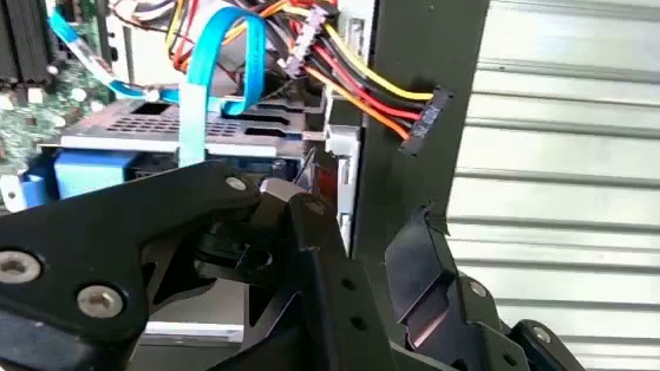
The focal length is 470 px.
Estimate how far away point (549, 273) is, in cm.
40.9
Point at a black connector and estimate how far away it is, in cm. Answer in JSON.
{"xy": [436, 106], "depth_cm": 15.0}
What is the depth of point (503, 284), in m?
0.413
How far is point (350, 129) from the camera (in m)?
0.174
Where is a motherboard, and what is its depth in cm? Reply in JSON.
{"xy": [20, 89], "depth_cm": 29.2}
